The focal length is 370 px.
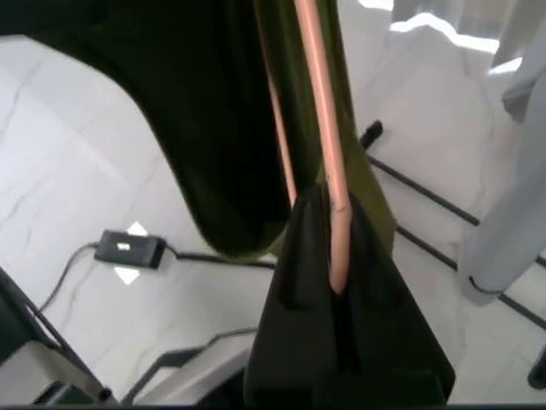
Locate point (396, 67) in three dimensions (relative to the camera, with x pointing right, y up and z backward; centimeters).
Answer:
(45.1, 49.9, -130.6)

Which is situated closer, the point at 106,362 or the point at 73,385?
the point at 73,385

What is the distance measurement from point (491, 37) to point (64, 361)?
1.457 metres

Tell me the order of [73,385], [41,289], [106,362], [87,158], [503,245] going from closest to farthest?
[73,385] < [503,245] < [106,362] < [41,289] < [87,158]

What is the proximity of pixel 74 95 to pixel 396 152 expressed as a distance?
135.0cm

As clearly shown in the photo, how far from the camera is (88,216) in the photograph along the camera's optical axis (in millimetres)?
1305

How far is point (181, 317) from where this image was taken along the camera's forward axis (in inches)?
42.42

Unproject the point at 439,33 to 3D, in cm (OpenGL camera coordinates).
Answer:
(62.6, 64.2, -133.0)

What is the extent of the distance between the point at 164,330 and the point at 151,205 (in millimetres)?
423

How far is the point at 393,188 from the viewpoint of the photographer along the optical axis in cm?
110.3

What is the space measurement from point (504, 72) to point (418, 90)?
0.292 m

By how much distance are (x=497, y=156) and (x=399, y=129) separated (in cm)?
30.7

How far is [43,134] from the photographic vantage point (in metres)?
1.531

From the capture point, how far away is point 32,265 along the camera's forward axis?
1.267m

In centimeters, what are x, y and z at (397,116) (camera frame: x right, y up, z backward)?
(42.2, 29.8, -121.5)

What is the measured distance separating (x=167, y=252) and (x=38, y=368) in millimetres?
851

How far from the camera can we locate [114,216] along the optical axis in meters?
1.283

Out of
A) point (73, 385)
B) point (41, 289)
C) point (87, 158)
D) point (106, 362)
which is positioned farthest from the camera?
point (87, 158)

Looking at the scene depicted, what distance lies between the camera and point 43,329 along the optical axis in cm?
39.1

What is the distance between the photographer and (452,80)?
123.1cm

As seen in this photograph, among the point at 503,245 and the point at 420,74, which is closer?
the point at 503,245

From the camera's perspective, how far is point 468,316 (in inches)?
35.65

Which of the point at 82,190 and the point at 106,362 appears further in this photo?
the point at 82,190
